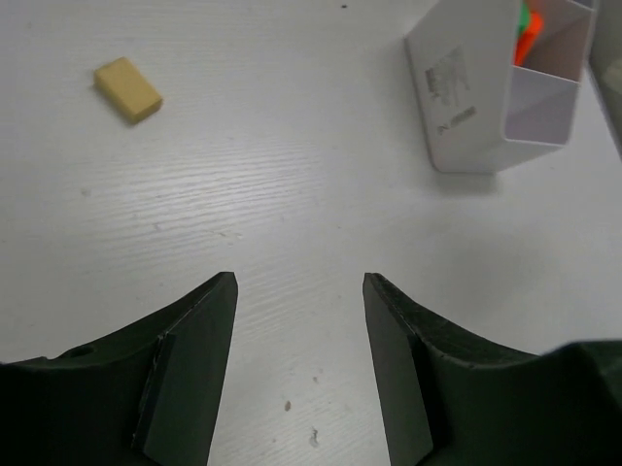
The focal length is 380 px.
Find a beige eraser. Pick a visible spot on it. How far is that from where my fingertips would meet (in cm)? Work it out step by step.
Where the fingertips would meet: pixel (298, 279), depth: about 14.9 cm
Beige eraser: pixel (120, 80), depth: about 21.9 cm
Forward = object depth - fingertip depth = 21.9 - 14.9 = 7.0 cm
Right of the fingertips: about -10.7 cm
Down from the fingertips: about -10.9 cm
Distance = sqrt(forward^2 + right^2 + down^2) = sqrt(7.0^2 + (-10.7)^2 + (-10.9)^2) = 16.8 cm
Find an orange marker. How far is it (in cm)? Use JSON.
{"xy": [528, 39], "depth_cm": 28.5}
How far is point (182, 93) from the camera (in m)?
0.247
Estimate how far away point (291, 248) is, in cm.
26.0
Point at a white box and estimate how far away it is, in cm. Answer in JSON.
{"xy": [496, 116], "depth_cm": 28.2}
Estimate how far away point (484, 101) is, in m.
0.290
